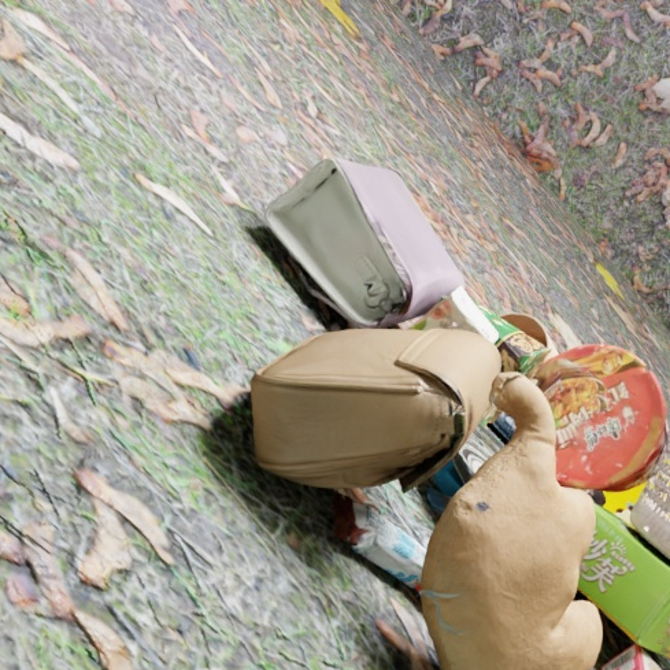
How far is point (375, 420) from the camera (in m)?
0.79
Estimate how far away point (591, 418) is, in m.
1.15
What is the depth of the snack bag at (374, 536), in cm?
84.8
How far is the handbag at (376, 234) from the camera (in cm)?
113.4
